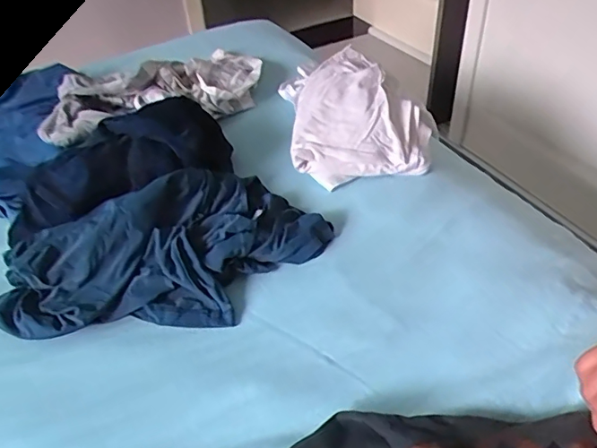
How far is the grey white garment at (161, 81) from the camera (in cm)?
76.8
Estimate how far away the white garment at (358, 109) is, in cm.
72.4
